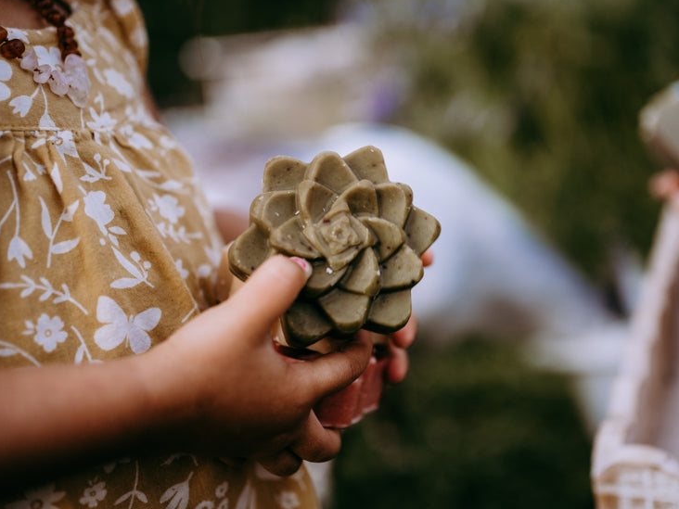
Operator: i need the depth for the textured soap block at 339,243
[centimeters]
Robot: Its depth is about 26.5 cm.
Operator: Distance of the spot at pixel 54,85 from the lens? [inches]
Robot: 11.5 in.
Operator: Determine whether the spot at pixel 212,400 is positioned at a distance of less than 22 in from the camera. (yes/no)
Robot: Yes
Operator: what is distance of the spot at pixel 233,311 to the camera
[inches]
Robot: Approximately 9.7 in.
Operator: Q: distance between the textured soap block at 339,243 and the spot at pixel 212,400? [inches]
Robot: Around 2.4 in, point to point.
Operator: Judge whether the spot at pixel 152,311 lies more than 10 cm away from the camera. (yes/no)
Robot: Yes
